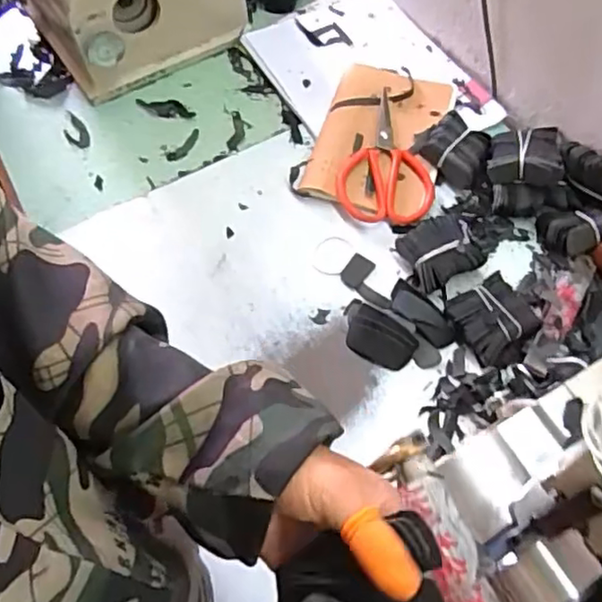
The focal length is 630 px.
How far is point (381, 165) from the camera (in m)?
0.713
